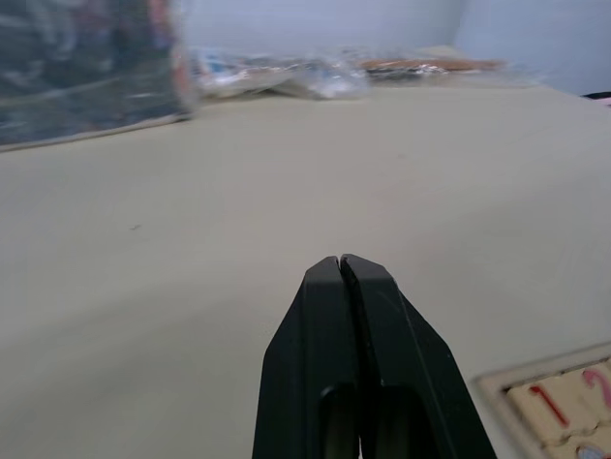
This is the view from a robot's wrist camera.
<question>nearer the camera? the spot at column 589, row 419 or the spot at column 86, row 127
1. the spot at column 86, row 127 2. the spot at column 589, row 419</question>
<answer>2</answer>
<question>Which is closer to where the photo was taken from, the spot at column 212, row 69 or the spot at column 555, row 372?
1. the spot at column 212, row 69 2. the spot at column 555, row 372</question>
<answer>2</answer>
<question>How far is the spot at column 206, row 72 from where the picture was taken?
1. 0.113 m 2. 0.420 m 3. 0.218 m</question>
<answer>2</answer>
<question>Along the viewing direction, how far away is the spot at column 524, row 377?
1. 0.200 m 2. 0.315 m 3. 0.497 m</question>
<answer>1</answer>
